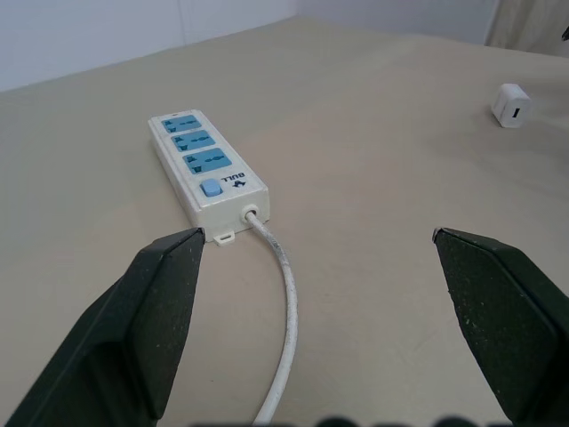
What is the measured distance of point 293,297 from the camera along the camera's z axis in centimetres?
21.3

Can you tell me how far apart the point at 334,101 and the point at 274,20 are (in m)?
0.51

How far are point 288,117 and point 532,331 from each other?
1.275 ft

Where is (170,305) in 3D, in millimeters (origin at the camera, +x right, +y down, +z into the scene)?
(-25, 20, 76)

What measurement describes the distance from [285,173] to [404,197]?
0.11 m

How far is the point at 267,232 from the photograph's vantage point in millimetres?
251

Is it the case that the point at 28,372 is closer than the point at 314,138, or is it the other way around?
the point at 28,372

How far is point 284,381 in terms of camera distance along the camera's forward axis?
173 millimetres

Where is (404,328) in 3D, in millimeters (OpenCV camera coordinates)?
(68, 65, 197)

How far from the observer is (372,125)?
406 millimetres

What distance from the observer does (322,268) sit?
23.5 centimetres

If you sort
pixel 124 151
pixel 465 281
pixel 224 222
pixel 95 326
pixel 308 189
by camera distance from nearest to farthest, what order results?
pixel 95 326 → pixel 465 281 → pixel 224 222 → pixel 308 189 → pixel 124 151

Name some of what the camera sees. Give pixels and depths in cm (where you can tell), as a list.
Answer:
- power strip [206,173]: 27.2 cm
- thin white cord [292,310]

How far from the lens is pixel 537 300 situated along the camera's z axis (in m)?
0.06

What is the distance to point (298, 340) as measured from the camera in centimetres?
19.4

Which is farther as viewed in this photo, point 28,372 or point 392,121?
point 392,121

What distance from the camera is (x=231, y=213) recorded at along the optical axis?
254 mm

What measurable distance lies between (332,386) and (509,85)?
411mm
